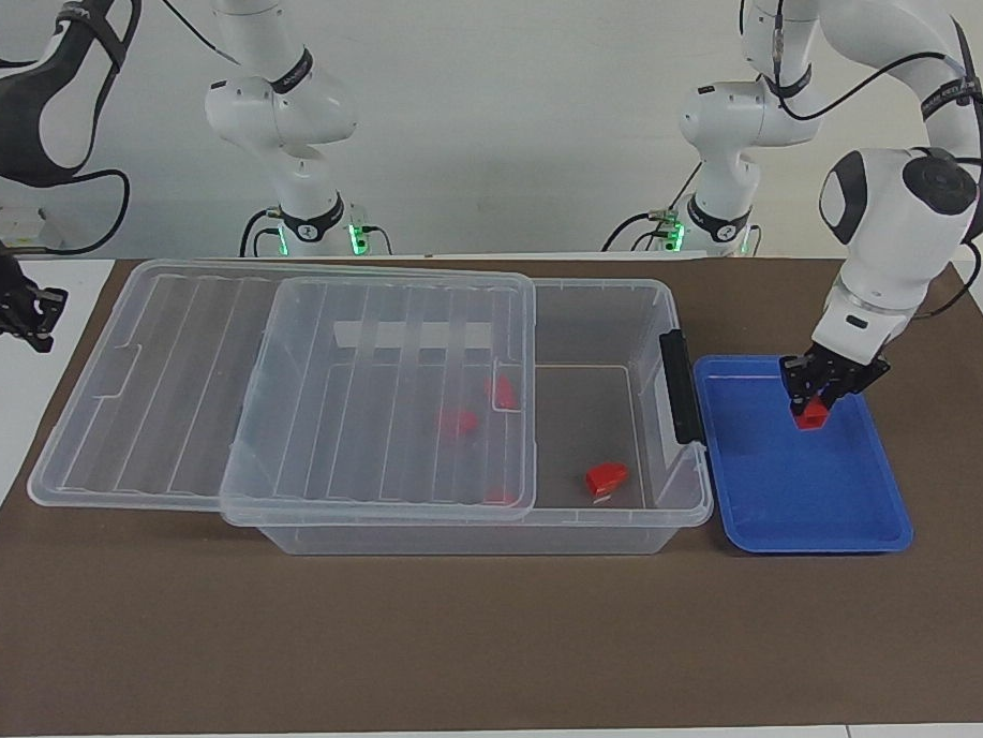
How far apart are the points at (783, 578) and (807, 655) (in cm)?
10.1
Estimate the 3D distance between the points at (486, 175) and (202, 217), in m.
0.839
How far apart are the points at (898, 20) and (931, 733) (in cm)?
82.1
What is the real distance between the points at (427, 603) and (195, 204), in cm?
149.9
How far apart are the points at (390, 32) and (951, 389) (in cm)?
136.2
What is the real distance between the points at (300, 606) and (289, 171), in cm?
75.6
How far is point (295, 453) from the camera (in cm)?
79.4
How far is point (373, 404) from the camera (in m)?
0.838
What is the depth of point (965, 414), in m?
1.063
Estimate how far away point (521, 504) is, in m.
0.764
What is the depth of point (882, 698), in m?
0.811
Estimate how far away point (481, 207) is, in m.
1.930
